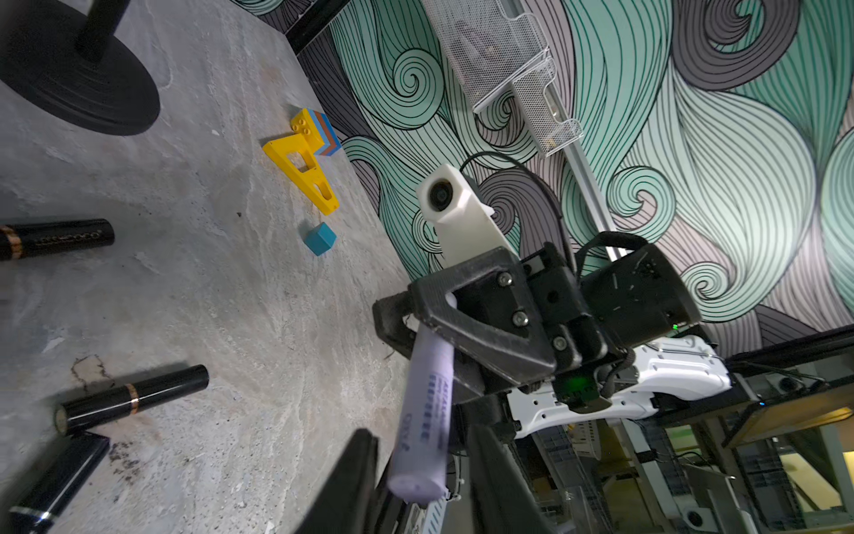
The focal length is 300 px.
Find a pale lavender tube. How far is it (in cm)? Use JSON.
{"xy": [427, 397], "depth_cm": 9.6}
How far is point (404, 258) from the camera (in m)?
0.767
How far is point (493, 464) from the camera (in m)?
0.073
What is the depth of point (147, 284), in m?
0.246
